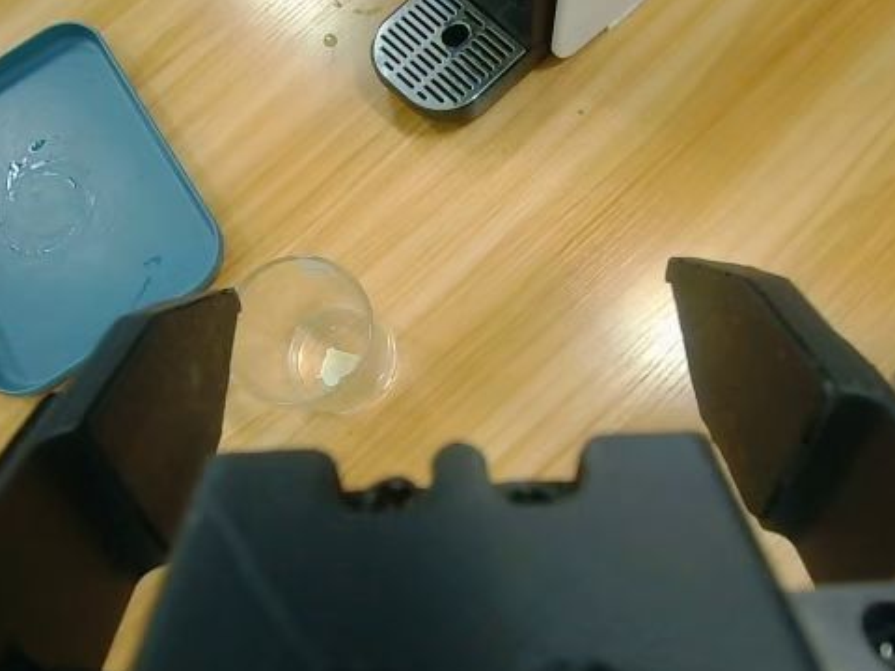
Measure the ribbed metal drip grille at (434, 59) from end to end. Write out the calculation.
Real size ≈ 7.3 cm
Endpoints: (405, 94), (478, 10)
Apparent size = √((478 − 405)² + (94 − 10)²) = 111 px
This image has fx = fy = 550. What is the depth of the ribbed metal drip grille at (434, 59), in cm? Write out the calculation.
Distance from the camera = focal length × real size ÷ apparent size = 550 × 7.3 ÷ 111 = 36.2 cm
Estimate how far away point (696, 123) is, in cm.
35.2
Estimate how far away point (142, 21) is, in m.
0.399
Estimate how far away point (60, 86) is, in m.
0.390
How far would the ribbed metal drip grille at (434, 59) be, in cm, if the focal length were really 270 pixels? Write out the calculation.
Distance from the camera = focal length × real size ÷ apparent size = 270 × 7.3 ÷ 111 = 17.8 cm
